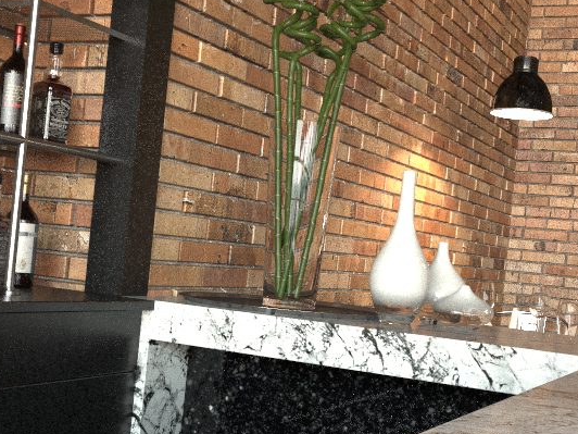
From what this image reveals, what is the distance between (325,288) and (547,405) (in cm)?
255

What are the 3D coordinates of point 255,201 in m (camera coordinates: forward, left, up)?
(3.21, 0.11, 0.05)

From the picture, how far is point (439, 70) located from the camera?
4776 millimetres

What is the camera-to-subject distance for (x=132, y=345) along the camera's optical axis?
2.46 m

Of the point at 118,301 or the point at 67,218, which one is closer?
the point at 118,301

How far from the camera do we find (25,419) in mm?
2123

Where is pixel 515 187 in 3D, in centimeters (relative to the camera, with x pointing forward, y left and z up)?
(628, -148, 19)

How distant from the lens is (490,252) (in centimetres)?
589

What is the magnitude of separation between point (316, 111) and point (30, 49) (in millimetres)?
1484

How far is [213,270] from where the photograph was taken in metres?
2.97

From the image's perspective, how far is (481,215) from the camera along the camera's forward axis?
5.65m

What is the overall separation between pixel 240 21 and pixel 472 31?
98.1 inches

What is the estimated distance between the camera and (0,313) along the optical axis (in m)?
2.03

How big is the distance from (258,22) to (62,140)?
858 mm

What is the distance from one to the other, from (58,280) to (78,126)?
1.39ft

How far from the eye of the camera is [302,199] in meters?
2.64

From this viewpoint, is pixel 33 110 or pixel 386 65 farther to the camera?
pixel 386 65

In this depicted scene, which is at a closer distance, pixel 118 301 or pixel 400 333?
pixel 400 333

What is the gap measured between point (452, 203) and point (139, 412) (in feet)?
9.77

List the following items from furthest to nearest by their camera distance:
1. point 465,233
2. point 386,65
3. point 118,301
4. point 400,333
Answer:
point 465,233
point 386,65
point 118,301
point 400,333

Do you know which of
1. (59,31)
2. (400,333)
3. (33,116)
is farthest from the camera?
(59,31)

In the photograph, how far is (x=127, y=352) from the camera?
245cm

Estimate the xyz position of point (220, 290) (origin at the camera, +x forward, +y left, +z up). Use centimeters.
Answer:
(300, 22, -23)
